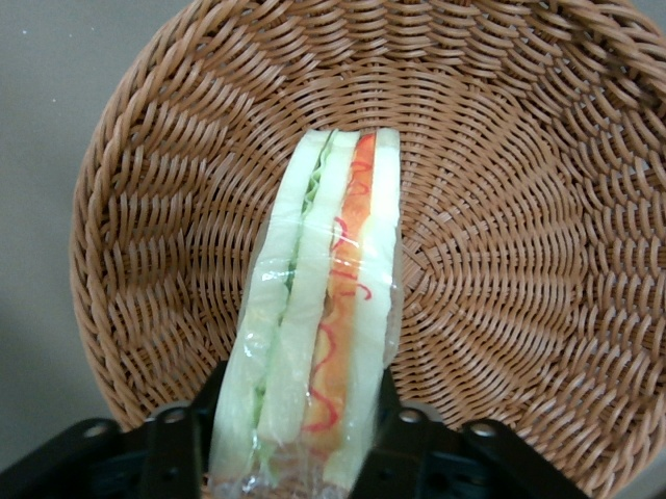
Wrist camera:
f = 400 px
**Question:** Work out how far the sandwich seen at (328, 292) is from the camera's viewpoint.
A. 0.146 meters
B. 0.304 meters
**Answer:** A

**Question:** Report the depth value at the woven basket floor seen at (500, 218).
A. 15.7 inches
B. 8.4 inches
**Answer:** B

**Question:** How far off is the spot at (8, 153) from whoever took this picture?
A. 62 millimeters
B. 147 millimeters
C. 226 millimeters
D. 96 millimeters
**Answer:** C

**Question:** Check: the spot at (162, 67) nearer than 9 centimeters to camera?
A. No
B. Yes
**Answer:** A

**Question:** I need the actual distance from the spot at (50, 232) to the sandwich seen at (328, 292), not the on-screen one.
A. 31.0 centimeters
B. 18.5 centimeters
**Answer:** B

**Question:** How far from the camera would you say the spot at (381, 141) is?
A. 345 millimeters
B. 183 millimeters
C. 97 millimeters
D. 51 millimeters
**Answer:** B

